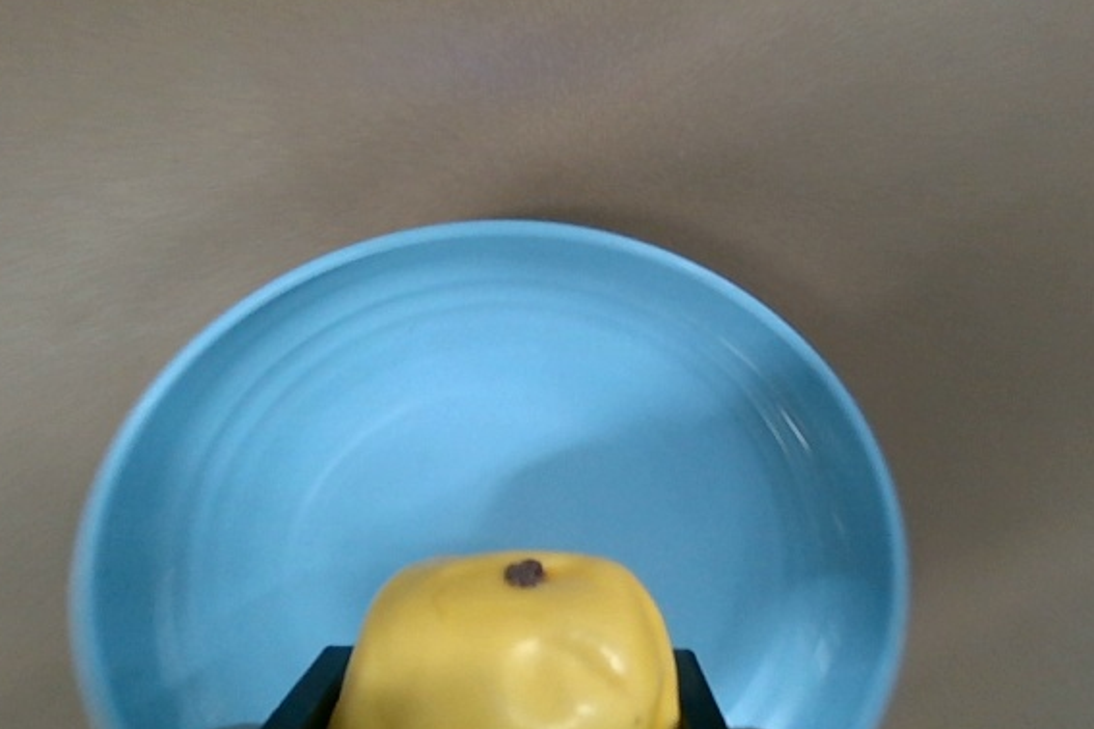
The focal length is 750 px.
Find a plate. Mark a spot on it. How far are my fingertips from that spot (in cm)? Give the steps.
Where the fingertips would meet: pixel (513, 681), depth ≈ 16.4 cm
Plate: pixel (448, 388), depth ≈ 18.9 cm
Ahead = object depth − fingertip depth = 18.9 − 16.4 = 2.5 cm
Right of the fingertips ≈ -1.8 cm
Down from the fingertips ≈ -6.5 cm
Distance = √(ahead² + right² + down²) = √(2.5² + (-1.8)² + (-6.5)²) = 7.2 cm
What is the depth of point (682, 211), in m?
0.190
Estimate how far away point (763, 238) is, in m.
0.193
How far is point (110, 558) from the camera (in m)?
0.177
